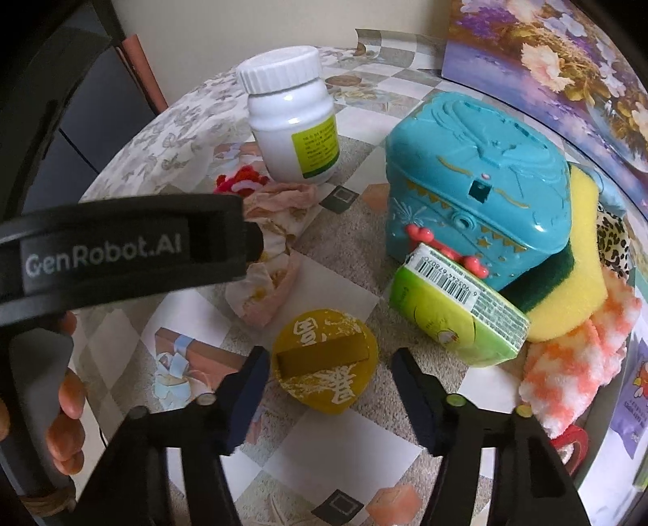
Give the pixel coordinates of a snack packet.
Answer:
(634, 405)

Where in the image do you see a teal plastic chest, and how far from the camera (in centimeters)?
(478, 182), 6.4 centimeters

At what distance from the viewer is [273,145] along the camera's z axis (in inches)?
5.41

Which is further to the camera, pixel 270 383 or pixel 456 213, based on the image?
pixel 270 383

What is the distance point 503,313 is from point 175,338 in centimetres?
19.0

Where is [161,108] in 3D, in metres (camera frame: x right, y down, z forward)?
(-0.913, -0.968, 0.864)

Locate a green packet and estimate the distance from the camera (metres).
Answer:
(454,320), 0.093 metres

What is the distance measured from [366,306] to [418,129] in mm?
96

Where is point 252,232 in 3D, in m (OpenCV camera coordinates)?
(-0.034, -0.024, 0.107)

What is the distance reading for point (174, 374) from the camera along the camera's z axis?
137 millimetres

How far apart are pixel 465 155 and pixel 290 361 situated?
0.374 ft

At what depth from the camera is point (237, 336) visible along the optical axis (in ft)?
0.47

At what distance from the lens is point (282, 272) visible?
0.14 metres

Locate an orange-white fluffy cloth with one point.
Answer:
[575,372]

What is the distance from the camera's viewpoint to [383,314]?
13.7 centimetres

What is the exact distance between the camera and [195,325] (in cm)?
14.8

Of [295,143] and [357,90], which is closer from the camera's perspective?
[295,143]

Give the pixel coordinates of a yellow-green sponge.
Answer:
(575, 275)

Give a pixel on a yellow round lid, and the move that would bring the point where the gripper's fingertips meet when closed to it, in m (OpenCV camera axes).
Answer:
(324,360), offset (-0.003, -0.001, -0.016)

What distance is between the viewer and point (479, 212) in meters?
0.07

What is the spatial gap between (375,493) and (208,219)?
0.15 m

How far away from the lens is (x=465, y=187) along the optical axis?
0.07 metres

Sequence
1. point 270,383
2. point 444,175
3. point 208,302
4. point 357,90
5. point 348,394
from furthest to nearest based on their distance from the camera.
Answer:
point 357,90 → point 208,302 → point 270,383 → point 348,394 → point 444,175
